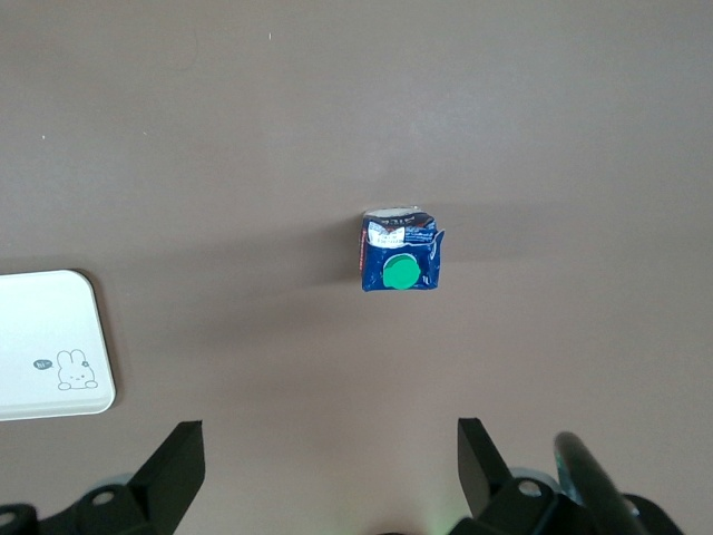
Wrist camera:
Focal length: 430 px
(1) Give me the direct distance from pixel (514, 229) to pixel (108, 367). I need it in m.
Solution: 0.610
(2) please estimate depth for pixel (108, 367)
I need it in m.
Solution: 0.626
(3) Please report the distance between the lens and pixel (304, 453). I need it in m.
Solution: 0.657
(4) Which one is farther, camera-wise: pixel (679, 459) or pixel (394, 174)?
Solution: pixel (679, 459)
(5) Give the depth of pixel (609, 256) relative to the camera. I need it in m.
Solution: 0.585
